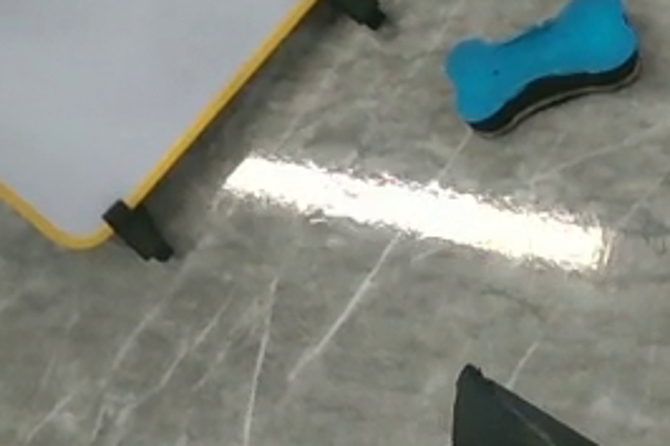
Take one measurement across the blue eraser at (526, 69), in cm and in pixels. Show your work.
Real size ≈ 7.1 cm
Edge pixels: (456, 99), (631, 26)
Size in the image = √((631 - 456)² + (99 - 26)²) = 190 px
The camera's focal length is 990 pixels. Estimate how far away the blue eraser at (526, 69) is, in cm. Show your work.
Depth = focal length · real size / size in the image = 990 · 7.1 / 190 = 37.0 cm
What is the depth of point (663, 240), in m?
0.38
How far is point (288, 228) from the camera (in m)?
0.46
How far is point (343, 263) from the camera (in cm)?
44.3
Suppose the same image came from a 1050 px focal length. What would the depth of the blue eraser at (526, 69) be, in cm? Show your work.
Depth = focal length · real size / size in the image = 1050 · 7.1 / 190 = 39.2 cm
